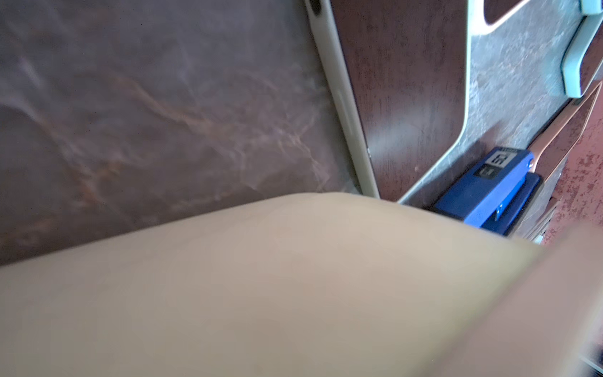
[request] What is the distance between the camera and the surface at 261,68? In centimetres, please. Return JSON.
[reply] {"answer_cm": 7.4}
[request] How far is the surface at 358,75 from me, looking through this camera? In centimetres, please. Return JSON.
[reply] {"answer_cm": 8.2}
[request] Could you estimate how far the surface at 355,152 is from the camera? In centimetres, please. Return JSON.
[reply] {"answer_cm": 10.0}
[request] The surface at 468,200 vs the surface at 230,142: how much deeper into the scene is the first? In centimetres, please. Return JSON.
[reply] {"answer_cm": 7.5}
[request] Which lies at the greater depth: the surface at 584,30 or the surface at 359,107? Return JSON.
[reply] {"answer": "surface at 584,30"}
[request] Any idea how far the surface at 359,107 is from the surface at 230,142? In centimetres, please. Return JSON.
[reply] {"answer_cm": 4.7}
